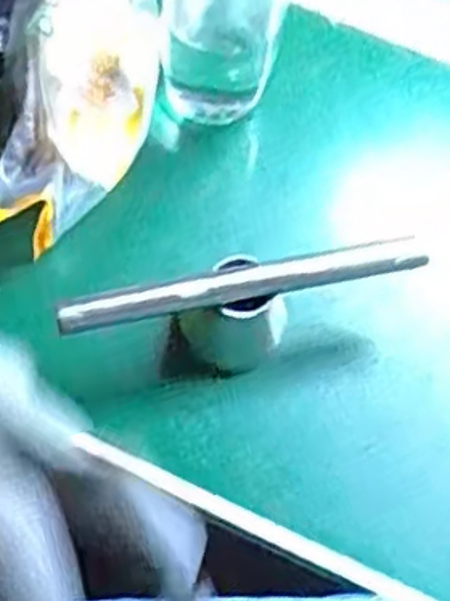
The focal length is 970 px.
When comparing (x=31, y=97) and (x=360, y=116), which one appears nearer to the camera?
(x=31, y=97)

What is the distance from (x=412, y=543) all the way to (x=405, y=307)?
0.450 ft

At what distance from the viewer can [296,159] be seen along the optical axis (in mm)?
684

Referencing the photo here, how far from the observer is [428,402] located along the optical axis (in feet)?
1.922

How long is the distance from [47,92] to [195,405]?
0.201m

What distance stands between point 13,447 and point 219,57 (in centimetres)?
44.3

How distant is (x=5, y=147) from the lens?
1.881ft

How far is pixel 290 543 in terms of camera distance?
529 millimetres

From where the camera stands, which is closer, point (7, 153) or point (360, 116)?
point (7, 153)

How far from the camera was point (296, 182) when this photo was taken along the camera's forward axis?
0.695m

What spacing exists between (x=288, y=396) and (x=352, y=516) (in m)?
0.079

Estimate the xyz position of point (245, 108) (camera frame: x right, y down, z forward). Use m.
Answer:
(0.011, -0.119, 0.649)

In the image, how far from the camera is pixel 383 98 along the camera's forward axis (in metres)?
0.664

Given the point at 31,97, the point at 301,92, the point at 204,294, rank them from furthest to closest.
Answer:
the point at 301,92, the point at 31,97, the point at 204,294

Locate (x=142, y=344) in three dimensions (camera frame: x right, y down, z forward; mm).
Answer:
(-48, 26, 564)

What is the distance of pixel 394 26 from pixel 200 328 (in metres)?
0.305

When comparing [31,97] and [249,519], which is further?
[31,97]

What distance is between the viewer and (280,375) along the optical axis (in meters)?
0.584

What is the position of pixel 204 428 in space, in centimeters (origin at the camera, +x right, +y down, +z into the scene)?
(-1.2, 7.5, 57.2)

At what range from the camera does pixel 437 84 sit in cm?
66.3

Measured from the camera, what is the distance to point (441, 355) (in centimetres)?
59.2

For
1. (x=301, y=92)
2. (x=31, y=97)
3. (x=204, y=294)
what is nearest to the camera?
(x=204, y=294)
